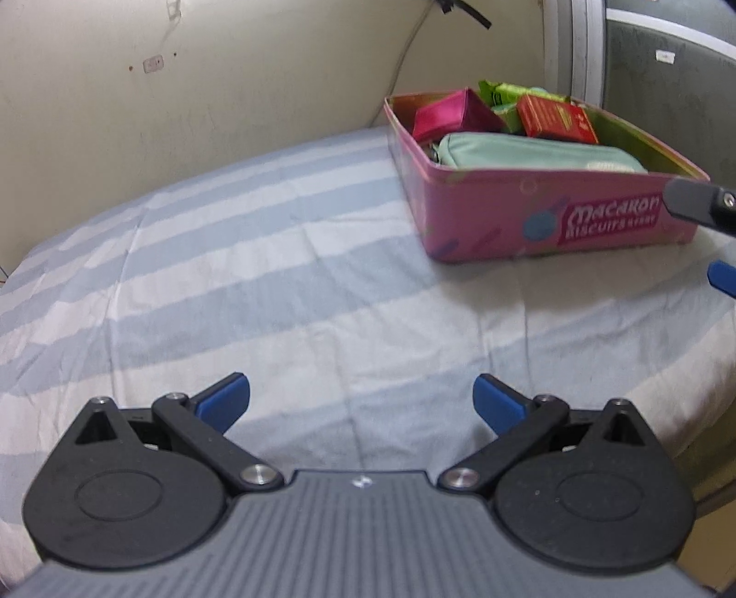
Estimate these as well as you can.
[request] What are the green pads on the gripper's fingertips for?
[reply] The fingertip pads are blue, not green, and probably for gripping.
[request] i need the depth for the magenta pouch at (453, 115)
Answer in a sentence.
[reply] Its depth is about 0.300 m.
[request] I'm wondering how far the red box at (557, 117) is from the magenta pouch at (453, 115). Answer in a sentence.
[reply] The distance is about 0.120 m.
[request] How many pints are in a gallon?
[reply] There are eight pints in a gallon.
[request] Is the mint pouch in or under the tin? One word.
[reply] In
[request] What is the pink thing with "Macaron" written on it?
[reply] It is an open biscuit tin.
